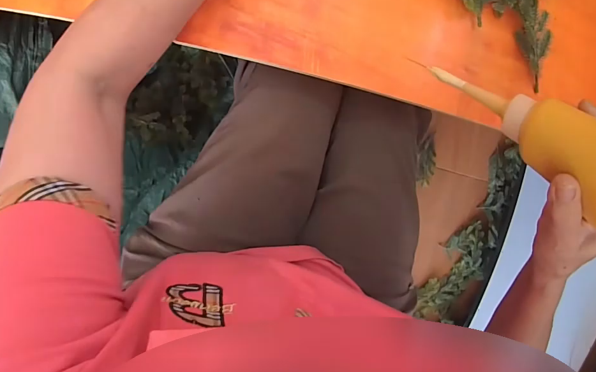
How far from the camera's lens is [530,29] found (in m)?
0.308

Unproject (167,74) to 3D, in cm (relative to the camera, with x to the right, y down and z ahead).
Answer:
(-26.5, -22.8, 75.1)

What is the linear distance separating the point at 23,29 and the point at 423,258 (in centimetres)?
95.5

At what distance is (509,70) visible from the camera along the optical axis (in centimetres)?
34.7

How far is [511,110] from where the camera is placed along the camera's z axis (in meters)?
0.225

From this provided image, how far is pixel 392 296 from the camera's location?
1.437 ft

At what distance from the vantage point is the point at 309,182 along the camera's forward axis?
422mm

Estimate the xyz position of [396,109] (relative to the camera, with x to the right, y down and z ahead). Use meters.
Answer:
(0.103, -0.074, 0.392)

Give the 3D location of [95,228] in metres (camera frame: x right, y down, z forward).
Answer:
(-0.112, 0.027, 0.200)

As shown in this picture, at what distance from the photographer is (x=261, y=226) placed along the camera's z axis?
42.5 cm

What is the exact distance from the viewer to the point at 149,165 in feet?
2.286

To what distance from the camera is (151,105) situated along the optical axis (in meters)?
0.703

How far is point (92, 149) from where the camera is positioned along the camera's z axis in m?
0.220

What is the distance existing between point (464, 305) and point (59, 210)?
3.054ft
